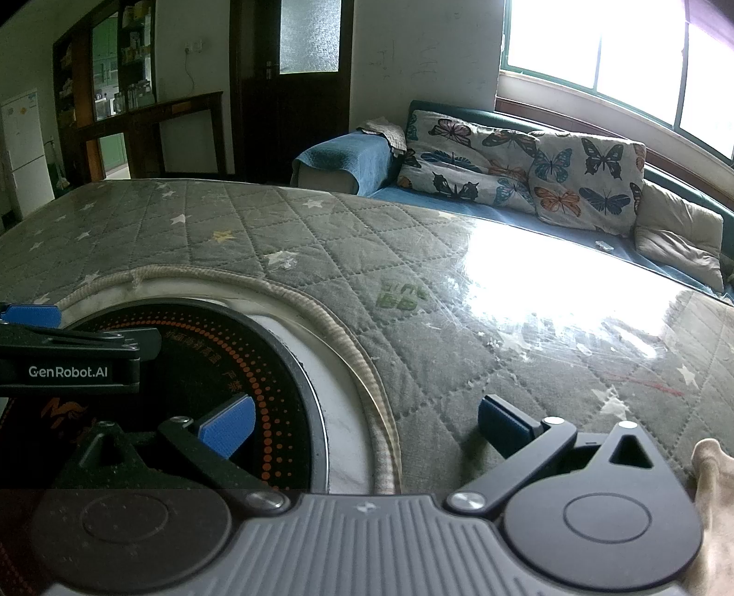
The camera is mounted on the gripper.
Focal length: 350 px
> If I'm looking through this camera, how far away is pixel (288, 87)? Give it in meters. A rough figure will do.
Approximately 1.90 meters
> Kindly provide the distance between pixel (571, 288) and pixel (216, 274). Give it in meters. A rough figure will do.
Approximately 0.28 meters
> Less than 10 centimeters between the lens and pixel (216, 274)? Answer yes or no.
No
